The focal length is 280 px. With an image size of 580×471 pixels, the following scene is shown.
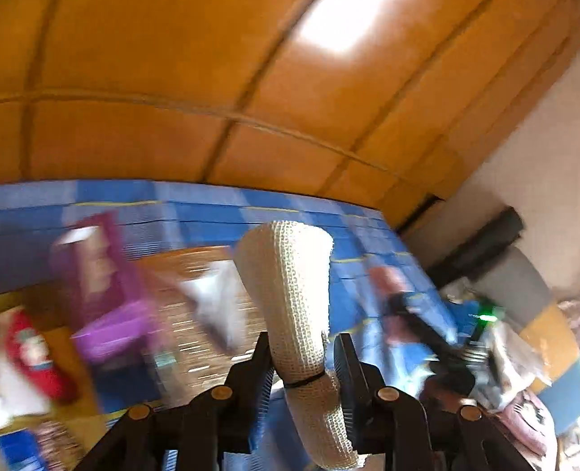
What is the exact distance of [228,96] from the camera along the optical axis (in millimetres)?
430

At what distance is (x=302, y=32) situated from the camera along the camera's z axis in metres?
0.380

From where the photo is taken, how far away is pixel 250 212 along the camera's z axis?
1.840 ft

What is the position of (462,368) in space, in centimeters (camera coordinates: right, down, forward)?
(20.1, 15.0, 24.7)

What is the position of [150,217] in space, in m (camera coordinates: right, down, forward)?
(-0.222, -0.034, 0.402)

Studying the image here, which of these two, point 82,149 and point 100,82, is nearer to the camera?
point 100,82

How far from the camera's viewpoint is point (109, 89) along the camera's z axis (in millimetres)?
299

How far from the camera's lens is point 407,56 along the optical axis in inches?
20.09

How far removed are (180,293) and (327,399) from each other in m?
0.177

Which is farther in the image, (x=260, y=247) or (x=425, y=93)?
(x=425, y=93)

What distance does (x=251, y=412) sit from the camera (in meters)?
0.069

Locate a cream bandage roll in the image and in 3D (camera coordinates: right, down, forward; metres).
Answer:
[297,305], at (0.003, 0.027, 0.104)

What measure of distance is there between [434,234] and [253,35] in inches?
62.80

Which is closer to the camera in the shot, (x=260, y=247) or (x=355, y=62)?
(x=260, y=247)

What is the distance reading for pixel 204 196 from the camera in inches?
20.17

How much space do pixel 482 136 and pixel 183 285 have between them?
1.404 m

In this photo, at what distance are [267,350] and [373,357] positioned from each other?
42.8 cm

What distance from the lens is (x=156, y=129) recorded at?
404 mm
